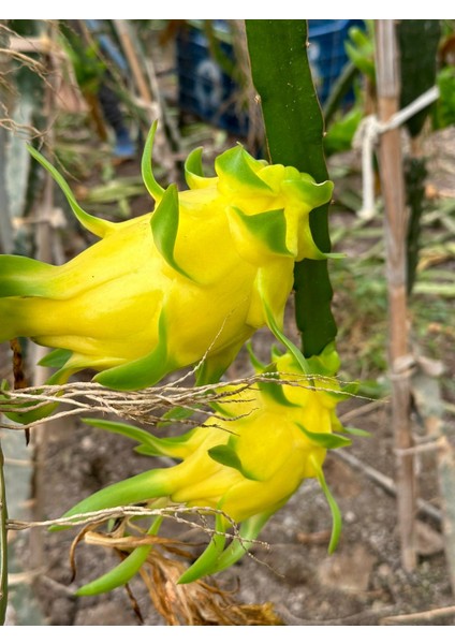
<question>Length of the yellow dragon fruit at (234, 460) (longest side)? Tell me briefly.</question>
<answer>Roughly 186 mm at its longest.</answer>
<question>Is the blue plastic container at (224, 91) farther from the camera than the green cactus branch at (297, 152), or is it the other way around? Answer in a sentence.</question>
<answer>The blue plastic container is further away.</answer>
